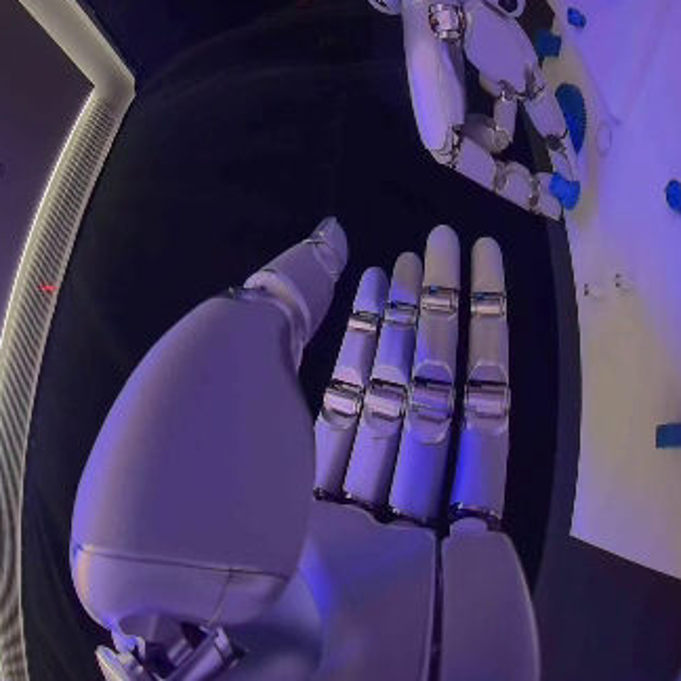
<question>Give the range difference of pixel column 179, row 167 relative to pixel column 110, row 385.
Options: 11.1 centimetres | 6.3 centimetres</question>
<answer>11.1 centimetres</answer>
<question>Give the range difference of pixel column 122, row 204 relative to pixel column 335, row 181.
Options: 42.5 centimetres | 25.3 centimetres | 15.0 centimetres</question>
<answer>25.3 centimetres</answer>
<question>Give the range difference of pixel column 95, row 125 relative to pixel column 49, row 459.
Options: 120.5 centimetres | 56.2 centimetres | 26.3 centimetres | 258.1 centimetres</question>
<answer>26.3 centimetres</answer>
